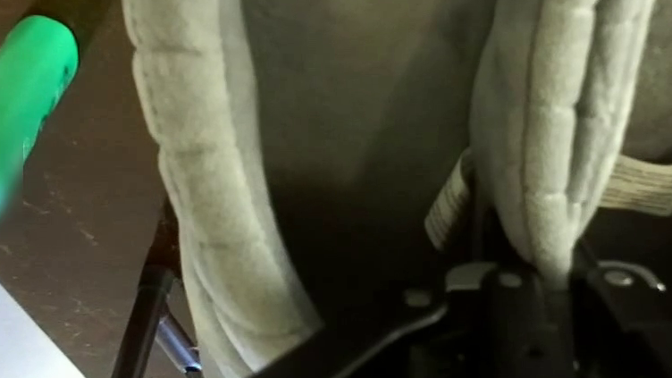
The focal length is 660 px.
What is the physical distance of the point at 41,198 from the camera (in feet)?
1.073

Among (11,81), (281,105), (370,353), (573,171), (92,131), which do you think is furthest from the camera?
(92,131)

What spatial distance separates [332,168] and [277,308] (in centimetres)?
4.0

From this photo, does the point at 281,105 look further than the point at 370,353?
Yes

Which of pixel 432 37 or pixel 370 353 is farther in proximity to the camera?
pixel 432 37

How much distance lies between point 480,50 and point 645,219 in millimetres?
70

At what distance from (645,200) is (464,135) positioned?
54 millimetres

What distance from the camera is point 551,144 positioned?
12.3 cm

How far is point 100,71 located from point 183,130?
16.7 centimetres

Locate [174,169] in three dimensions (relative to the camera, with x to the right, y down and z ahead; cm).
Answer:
(-3.1, -0.4, 13.2)

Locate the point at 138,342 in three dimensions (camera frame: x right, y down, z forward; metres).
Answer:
(-0.093, 0.073, 0.328)

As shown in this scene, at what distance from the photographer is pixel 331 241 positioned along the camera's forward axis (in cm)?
17.5

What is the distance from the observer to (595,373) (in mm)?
119

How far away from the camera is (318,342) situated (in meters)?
0.109

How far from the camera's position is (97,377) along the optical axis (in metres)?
0.432

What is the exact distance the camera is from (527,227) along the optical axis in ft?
0.430

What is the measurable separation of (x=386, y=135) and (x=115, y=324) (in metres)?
0.288

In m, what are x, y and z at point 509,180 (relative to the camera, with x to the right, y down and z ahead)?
(0.036, -0.002, 0.132)

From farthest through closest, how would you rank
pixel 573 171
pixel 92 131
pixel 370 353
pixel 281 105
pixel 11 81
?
1. pixel 92 131
2. pixel 11 81
3. pixel 281 105
4. pixel 573 171
5. pixel 370 353

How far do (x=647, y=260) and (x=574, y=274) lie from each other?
5.6 centimetres

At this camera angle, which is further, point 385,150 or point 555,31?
point 385,150

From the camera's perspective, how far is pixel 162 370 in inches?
16.21

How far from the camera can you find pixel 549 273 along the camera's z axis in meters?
0.133
